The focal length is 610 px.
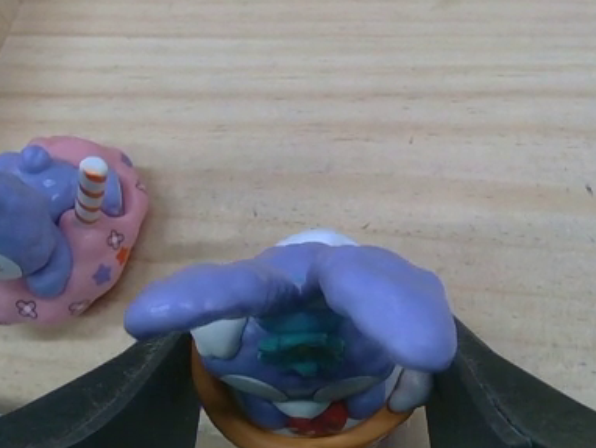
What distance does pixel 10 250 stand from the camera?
0.156 meters

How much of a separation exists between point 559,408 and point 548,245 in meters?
0.101

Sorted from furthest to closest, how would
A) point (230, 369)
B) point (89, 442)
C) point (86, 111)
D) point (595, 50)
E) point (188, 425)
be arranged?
1. point (86, 111)
2. point (595, 50)
3. point (188, 425)
4. point (230, 369)
5. point (89, 442)

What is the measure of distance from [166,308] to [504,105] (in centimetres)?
14.7

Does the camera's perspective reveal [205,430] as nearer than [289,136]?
Yes

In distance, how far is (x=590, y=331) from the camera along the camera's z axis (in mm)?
160

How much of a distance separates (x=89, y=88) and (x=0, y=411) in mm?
117

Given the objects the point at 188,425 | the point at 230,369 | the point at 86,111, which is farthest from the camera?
the point at 86,111

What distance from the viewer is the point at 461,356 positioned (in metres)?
0.104

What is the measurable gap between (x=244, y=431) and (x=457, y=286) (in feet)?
0.274

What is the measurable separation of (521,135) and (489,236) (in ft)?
0.122

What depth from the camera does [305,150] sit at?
0.668 feet

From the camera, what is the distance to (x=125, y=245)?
0.188 metres

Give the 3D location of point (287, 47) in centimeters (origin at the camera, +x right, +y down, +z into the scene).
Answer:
(-0.3, -6.4, 22.4)

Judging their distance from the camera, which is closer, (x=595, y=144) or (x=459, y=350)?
(x=459, y=350)

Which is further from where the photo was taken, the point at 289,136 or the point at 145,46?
the point at 145,46

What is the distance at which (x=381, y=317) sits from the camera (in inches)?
3.28

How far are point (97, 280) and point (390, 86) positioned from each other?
0.370ft

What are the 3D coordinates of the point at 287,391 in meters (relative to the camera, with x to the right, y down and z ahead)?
(-0.002, 0.028, 0.101)

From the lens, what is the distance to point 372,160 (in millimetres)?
197

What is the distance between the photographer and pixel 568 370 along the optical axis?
0.157 metres

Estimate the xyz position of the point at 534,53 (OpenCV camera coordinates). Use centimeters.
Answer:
(8.0, -5.7, 20.2)

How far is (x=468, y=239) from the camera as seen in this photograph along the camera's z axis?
179mm
